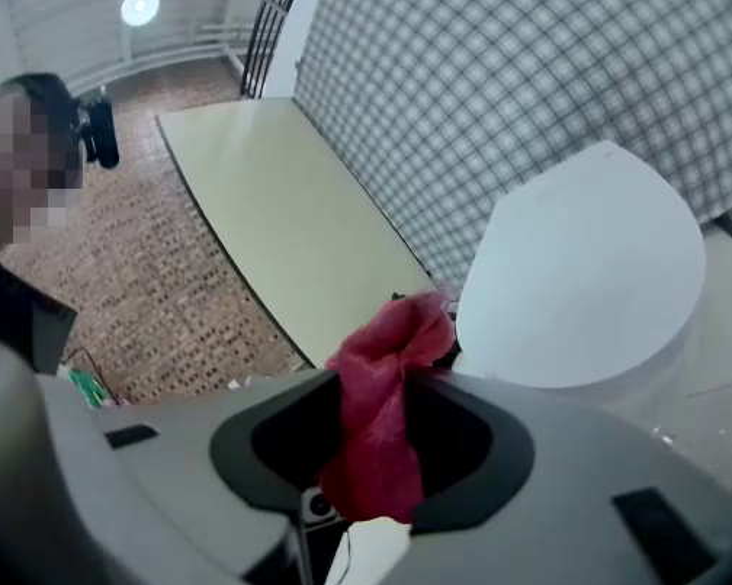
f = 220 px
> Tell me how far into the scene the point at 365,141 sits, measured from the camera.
Close to 97.4 centimeters.
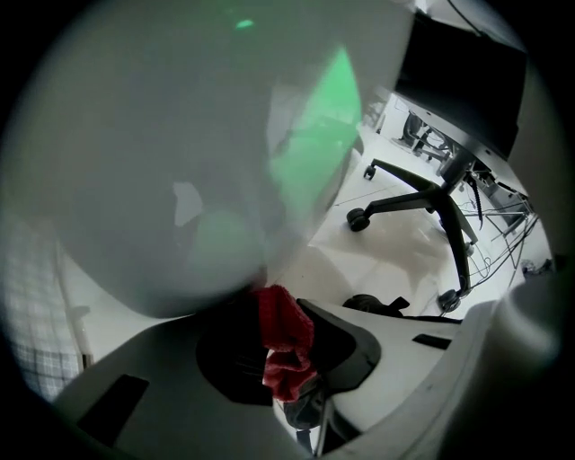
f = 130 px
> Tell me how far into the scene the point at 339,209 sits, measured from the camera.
Close to 40.5 centimeters.
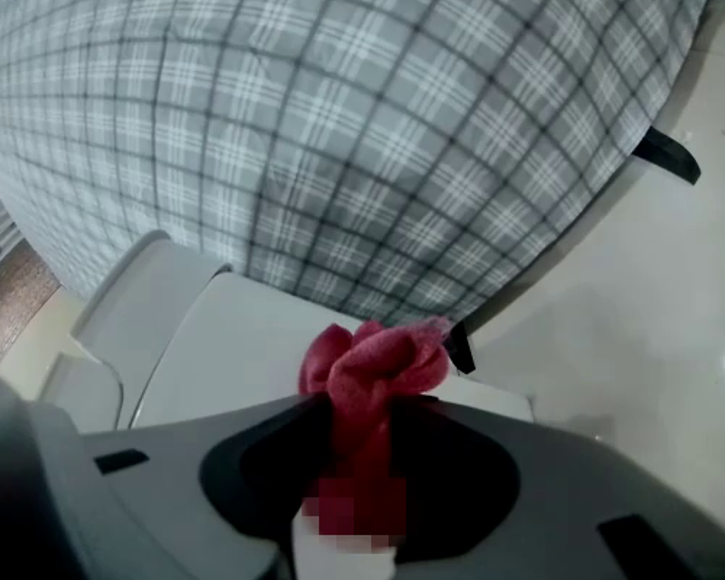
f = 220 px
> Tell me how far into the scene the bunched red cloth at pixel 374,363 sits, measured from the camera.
Close to 10.2 centimeters.
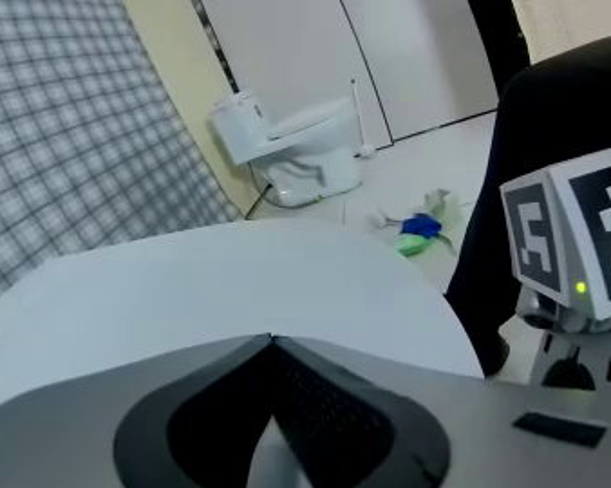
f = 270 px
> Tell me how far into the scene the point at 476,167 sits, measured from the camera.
Close to 104.8 centimeters.
